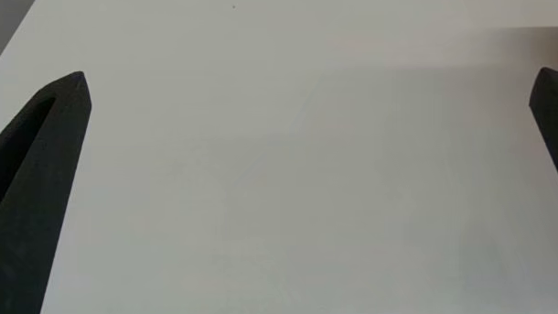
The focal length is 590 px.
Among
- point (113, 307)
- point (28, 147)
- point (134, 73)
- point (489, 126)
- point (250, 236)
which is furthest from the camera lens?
point (134, 73)

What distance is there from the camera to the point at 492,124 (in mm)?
404

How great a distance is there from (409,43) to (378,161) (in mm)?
138

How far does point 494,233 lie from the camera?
1.118ft

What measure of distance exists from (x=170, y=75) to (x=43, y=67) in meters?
0.103

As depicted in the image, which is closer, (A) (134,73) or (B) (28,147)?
(B) (28,147)

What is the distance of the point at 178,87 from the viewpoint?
1.443 feet

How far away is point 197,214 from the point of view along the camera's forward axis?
0.356m

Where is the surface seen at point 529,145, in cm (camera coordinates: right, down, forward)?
(16.5, -0.8, 39.0)

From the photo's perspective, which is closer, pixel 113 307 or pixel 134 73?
pixel 113 307

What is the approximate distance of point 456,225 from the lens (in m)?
0.346

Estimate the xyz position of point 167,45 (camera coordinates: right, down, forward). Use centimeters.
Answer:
(-9.1, -9.2, 47.9)

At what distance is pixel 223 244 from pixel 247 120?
10.6cm

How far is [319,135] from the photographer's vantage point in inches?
15.80

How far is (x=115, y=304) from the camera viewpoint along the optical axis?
1.035 ft

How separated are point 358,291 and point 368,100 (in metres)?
0.157

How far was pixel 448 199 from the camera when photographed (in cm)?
36.0

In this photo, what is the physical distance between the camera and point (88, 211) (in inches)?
14.14

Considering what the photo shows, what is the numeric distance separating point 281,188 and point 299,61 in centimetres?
13.1

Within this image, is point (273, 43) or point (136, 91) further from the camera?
point (273, 43)

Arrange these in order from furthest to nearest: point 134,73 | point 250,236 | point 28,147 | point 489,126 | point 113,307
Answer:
1. point 134,73
2. point 489,126
3. point 250,236
4. point 113,307
5. point 28,147

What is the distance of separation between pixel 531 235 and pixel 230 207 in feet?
0.572

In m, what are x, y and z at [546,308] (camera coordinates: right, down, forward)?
(0.137, 0.077, 0.308)
